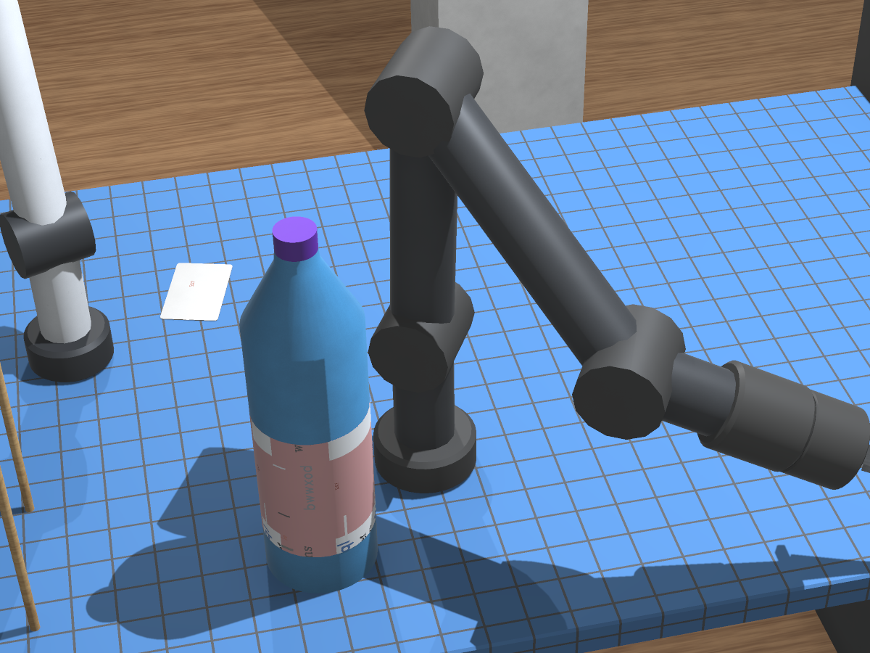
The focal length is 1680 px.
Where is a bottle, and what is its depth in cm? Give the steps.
Position in the image: (310, 417)
Opposite edges: (249, 411), (369, 397)
Size in pixels = √((369 - 249)² + (411 - 397)²) = 121 px
Physical size ≈ 8.6 cm
Depth = focal length · physical size / size in pixels = 1680 · 8.6 / 121 = 119.4 cm
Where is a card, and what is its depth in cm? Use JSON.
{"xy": [196, 292], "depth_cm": 157.9}
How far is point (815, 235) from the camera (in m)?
1.63
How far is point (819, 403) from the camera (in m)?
1.18
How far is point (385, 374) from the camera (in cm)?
130.1
